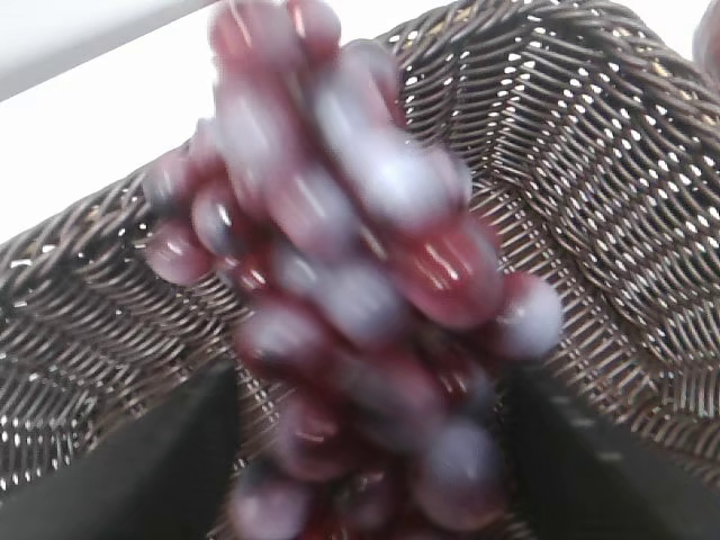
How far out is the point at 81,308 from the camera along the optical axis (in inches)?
7.53

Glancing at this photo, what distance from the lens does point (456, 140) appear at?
0.761 ft

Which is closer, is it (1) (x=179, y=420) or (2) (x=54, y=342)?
(1) (x=179, y=420)

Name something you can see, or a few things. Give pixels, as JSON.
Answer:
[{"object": "grape", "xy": [360, 293]}, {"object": "basket weave", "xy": [608, 191]}]

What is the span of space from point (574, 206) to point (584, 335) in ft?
0.19

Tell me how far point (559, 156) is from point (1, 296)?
213 mm

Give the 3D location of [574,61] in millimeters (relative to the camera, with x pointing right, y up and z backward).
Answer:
(79, 72, -207)

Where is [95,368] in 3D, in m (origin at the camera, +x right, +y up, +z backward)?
(-0.106, -0.045, -0.220)

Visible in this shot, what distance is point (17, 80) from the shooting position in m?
0.30

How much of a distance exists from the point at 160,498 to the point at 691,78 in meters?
0.20

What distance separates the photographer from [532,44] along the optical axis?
0.677 ft

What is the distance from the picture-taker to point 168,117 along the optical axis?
28.8cm

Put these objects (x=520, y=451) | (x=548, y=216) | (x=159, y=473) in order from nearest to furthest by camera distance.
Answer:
1. (x=159, y=473)
2. (x=520, y=451)
3. (x=548, y=216)

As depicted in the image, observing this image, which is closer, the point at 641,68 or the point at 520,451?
the point at 520,451

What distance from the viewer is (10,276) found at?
0.551 feet

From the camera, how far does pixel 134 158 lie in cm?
28.2

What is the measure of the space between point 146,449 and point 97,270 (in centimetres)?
11.7

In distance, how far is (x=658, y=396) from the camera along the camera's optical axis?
239 mm
